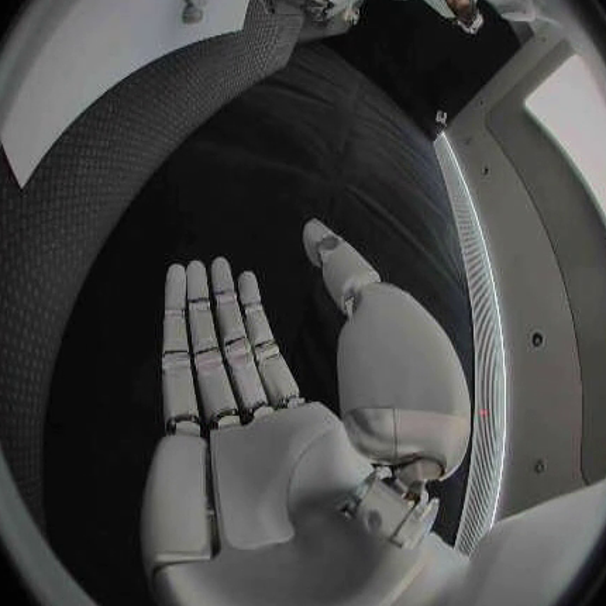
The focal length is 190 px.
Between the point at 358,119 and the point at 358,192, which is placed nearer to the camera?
the point at 358,192

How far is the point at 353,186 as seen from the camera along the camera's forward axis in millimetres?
835

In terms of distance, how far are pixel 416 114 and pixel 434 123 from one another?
12.76 inches

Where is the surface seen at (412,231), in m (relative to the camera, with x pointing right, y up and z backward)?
(0.647, 0.335, -0.977)

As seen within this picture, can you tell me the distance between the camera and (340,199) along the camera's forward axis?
2.508ft

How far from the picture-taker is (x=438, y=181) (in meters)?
1.627

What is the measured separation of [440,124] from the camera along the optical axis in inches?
74.49

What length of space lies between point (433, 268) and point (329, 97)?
1174 millimetres

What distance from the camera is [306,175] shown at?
2.280 ft

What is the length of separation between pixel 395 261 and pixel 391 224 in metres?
0.185

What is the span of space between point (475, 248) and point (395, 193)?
1.045 meters

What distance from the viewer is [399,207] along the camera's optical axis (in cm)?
98.6

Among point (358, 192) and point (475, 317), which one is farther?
point (475, 317)

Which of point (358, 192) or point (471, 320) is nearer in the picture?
point (358, 192)

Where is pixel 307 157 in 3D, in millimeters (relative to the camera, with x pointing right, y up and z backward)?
(20, 519, -742)

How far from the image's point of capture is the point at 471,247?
1.310 m

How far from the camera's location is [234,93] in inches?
12.42

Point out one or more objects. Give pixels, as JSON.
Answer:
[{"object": "palm", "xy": [243, 382]}]
